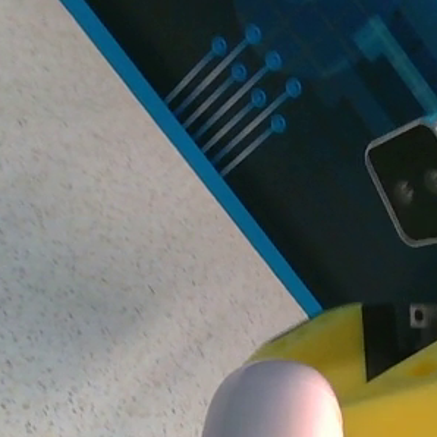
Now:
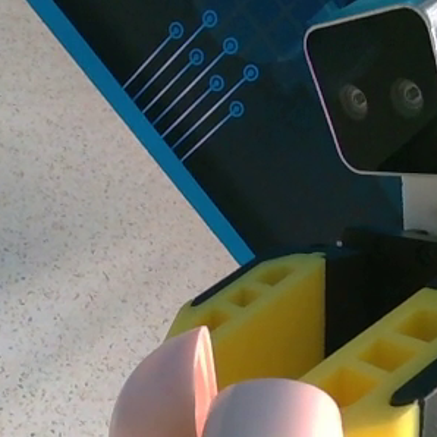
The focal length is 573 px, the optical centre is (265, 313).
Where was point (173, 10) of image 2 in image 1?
[217, 26]
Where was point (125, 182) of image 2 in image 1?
[168, 196]
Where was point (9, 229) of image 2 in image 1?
[58, 241]
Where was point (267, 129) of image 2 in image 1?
[309, 144]
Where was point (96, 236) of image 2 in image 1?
[141, 250]
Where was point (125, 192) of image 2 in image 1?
[168, 206]
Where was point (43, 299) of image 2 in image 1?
[91, 313]
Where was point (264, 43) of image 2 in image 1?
[308, 58]
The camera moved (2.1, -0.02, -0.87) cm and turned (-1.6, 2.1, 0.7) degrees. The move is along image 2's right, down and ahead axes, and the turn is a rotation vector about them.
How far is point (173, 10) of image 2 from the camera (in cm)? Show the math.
Same point in image 1: (217, 26)
Lens distortion: small
Corrected for the turn = (217, 26) rotated by (1.6, -2.1, -0.7) degrees = (191, 5)
Shift in x = 191 - 173 = 18 px
Pixels from centre = 191 - 265 = -74 px
Depth = (focal length * move right - pixels from centre * move ahead) / shift = (573 * 2.1 - (-74) * (-0.87)) / 18 = (1203.3 - 64.38) / 18 = 1138.92 / 18 = 63.3 cm
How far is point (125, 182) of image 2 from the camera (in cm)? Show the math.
Same point in image 1: (168, 196)
Lens distortion: small
Corrected for the turn = (168, 196) rotated by (1.6, -2.1, -0.7) degrees = (144, 180)
Shift in x = 144 - 125 = 19 px
Pixels from centre = 144 - 265 = -121 px
Depth = (focal length * move right - pixels from centre * move ahead) / shift = (573 * 2.1 - (-121) * (-0.87)) / 19 = (1203.3 - 105.27) / 19 = 1098.03 / 19 = 57.8 cm
